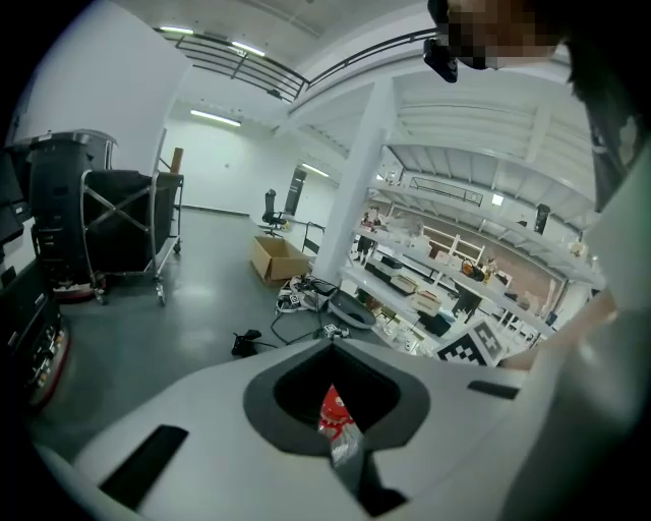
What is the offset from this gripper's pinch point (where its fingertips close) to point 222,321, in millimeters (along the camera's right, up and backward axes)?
(-686, -317, -710)

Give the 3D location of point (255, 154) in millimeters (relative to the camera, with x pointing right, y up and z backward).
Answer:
(-2006, 2949, -3425)

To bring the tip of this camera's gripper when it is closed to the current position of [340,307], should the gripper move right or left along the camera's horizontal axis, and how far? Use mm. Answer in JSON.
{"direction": "right", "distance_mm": 86}

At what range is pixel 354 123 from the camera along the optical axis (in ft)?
7.55

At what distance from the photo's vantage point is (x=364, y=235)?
1.33m

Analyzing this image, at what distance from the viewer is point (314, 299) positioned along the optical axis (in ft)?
3.73

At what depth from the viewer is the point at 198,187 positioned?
2.94 metres

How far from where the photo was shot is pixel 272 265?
1.24 m

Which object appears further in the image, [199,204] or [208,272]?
[199,204]

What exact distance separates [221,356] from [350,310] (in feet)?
3.36

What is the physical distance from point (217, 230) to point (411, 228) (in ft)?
9.38

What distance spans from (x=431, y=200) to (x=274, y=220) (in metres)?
3.42

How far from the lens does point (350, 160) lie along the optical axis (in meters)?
1.28

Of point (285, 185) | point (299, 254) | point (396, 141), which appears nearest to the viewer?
point (396, 141)

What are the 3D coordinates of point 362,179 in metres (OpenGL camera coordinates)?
(0.289, 0.730, -1.237)

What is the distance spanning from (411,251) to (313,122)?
11.390ft

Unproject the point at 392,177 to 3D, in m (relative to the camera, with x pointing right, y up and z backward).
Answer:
(0.577, 0.788, -1.259)

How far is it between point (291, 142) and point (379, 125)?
3.94 metres

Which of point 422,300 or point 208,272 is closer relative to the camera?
point 422,300

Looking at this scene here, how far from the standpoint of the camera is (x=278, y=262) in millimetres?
1260

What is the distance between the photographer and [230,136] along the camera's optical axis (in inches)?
111.61

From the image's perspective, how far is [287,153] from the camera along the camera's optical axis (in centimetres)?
391.6

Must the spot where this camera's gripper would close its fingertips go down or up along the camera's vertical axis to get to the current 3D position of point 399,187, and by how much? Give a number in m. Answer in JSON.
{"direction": "up", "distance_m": 0.629}

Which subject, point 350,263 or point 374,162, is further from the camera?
point 350,263

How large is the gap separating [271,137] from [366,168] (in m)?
3.97

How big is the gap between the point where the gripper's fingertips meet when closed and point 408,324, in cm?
176.4

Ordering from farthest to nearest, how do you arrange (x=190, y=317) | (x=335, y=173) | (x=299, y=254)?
(x=335, y=173) → (x=299, y=254) → (x=190, y=317)
